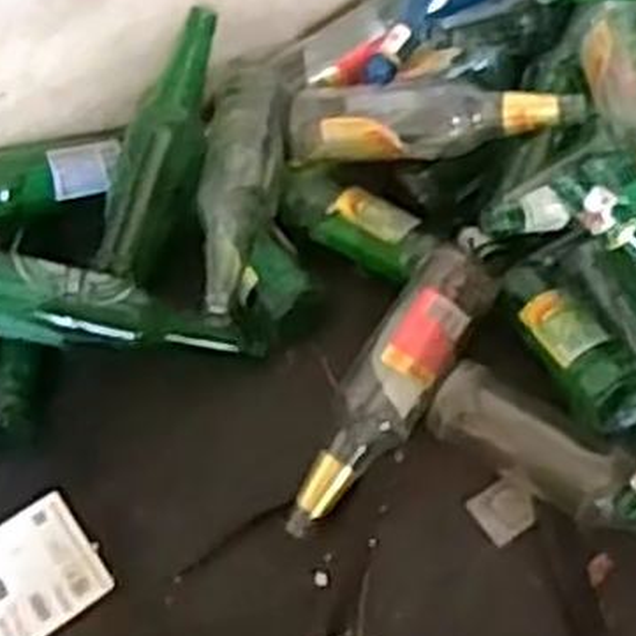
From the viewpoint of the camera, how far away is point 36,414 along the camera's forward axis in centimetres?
100.2

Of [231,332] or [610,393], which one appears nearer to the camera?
[610,393]

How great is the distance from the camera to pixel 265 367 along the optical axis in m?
1.035

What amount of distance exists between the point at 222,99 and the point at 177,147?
64 millimetres

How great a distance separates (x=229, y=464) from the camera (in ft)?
3.307

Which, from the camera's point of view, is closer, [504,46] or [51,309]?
[51,309]

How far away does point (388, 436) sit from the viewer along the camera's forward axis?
0.949 metres

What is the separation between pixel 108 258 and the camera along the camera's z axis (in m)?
1.034

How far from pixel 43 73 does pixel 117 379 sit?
27.4cm

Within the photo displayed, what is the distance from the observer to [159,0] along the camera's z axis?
3.343 feet

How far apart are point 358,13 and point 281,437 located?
42.8 cm

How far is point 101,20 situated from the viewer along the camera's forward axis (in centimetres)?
99.8

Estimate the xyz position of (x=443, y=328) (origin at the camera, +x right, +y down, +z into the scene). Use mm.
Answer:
(101, 8, 945)

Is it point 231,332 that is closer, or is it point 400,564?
point 400,564

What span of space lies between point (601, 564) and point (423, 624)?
14.8cm

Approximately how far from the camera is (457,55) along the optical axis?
44.34 inches

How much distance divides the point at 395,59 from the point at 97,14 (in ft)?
0.847

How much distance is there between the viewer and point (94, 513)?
0.993m

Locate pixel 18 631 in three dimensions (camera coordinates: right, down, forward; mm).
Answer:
(-235, 246, 943)

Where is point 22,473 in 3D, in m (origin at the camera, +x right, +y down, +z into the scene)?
(-0.246, 0.128, 0.992)

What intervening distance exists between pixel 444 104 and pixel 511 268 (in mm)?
180
